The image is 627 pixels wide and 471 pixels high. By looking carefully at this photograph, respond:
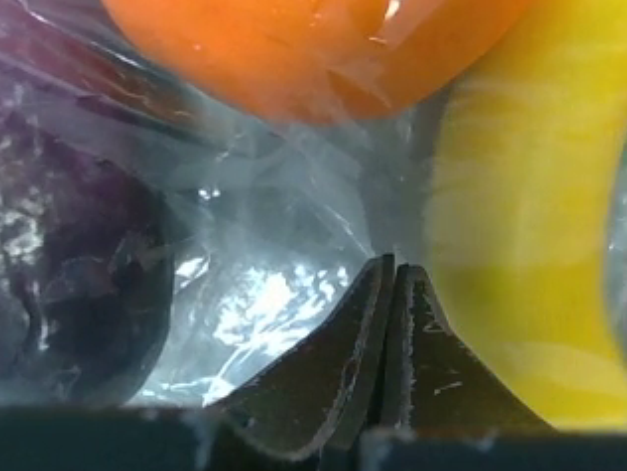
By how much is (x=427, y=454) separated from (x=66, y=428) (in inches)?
0.62

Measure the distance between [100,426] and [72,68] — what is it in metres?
0.140

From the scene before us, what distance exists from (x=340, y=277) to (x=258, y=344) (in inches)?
1.00

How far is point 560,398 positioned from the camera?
16.4cm

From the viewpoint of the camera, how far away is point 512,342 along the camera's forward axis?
0.158m

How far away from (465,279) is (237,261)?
0.053 meters

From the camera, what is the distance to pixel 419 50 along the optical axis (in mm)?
132

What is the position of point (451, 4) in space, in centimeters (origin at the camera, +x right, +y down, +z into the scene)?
(2.3, -3.9, 12.8)

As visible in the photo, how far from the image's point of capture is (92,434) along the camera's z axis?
0.036m

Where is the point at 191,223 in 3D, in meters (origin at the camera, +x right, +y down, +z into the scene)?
(-0.026, -0.003, 0.176)

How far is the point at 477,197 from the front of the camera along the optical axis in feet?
0.492

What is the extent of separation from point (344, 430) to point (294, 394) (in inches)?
0.51

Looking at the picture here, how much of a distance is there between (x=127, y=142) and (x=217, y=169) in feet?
0.063

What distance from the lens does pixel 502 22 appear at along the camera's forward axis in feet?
0.436

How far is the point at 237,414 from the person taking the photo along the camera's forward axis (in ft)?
0.262

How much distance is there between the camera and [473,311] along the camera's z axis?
0.514ft

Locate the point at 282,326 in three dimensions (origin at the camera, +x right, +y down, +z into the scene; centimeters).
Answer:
(-0.6, 2.0, 18.0)

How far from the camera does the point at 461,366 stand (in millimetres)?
94
